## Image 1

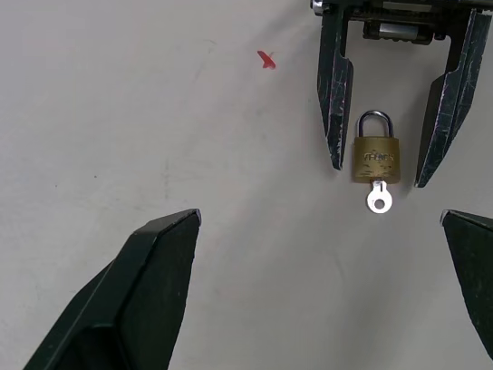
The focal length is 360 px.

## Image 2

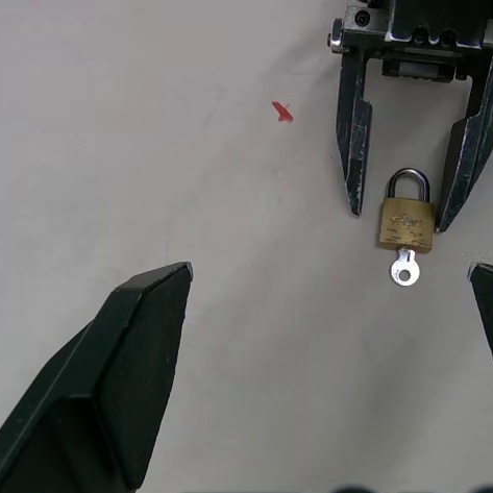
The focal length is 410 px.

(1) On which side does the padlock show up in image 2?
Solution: right
